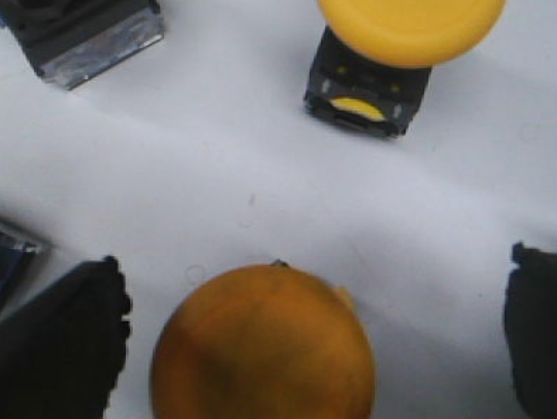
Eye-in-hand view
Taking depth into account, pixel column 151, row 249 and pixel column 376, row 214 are 6.4 cm apart.
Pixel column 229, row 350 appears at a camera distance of 12.2 cm.
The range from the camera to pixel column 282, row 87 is 20.2 cm.
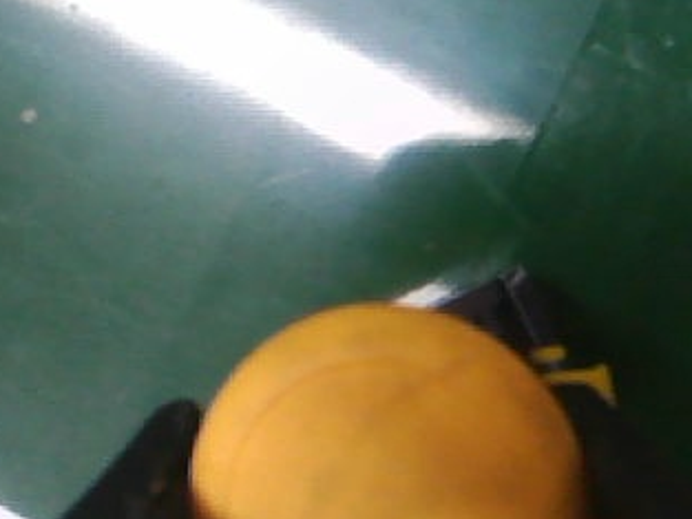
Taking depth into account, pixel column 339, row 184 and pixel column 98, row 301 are 4.5 cm apart.
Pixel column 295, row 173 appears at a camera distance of 17.7 cm.
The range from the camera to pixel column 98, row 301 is 18.2 cm.
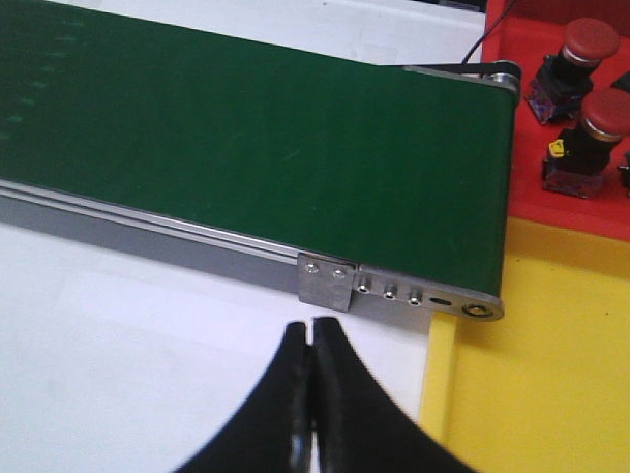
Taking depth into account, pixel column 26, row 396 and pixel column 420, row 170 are 27.5 cm apart.
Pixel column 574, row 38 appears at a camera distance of 35.5 cm.
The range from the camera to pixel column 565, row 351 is 32.7 cm.
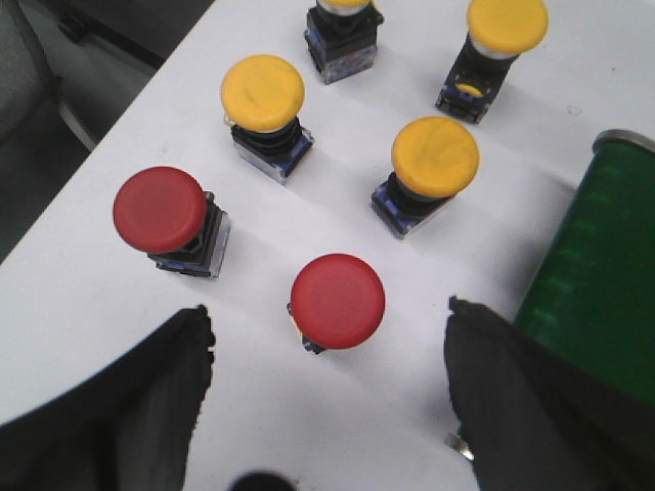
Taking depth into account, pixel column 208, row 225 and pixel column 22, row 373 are 12.8 cm apart.
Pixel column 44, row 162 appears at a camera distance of 110.1 cm.
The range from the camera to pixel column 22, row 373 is 26.3 cm.
